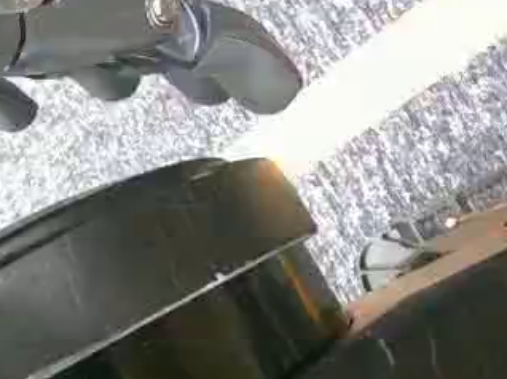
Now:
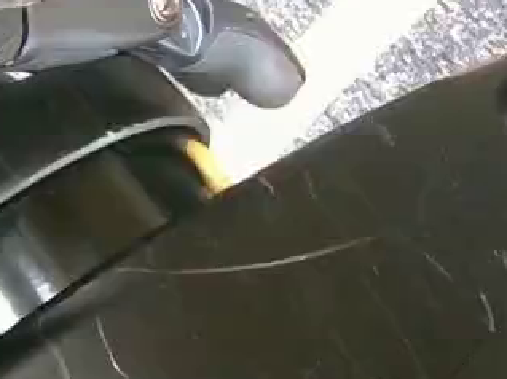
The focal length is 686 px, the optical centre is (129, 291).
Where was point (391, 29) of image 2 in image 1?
[494, 29]
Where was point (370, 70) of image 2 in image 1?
[462, 70]
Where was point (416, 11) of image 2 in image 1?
out of view
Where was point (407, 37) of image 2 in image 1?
out of view
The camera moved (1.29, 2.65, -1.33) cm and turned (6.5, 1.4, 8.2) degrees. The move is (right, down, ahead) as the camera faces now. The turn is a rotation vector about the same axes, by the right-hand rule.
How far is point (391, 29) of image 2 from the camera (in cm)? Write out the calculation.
In image 1: (494, 29)
Lens distortion: small
Without the rotation = (494, 29) rotated by (-6.5, -1.4, -8.2) degrees = (426, 72)
Parallax in y = 72 - 29 = 43 px
Pixels from centre = 72 - 291 = -219 px
Depth = (focal length * move down - pixels from centre * move ahead) / parallax = (686 * 2.65 - (-219) * (-1.33)) / 43 = (1817.9 - 291.27) / 43 = 1526.63 / 43 = 35.5 cm
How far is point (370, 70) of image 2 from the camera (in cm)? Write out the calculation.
In image 1: (462, 70)
Lens distortion: small
Without the rotation = (462, 70) rotated by (-6.5, -1.4, -8.2) degrees = (403, 113)
Parallax in y = 113 - 70 = 43 px
Pixels from centre = 113 - 291 = -178 px
Depth = (focal length * move down - pixels from centre * move ahead) / parallax = (686 * 2.65 - (-178) * (-1.33)) / 43 = (1817.9 - 236.74) / 43 = 1581.16 / 43 = 36.8 cm
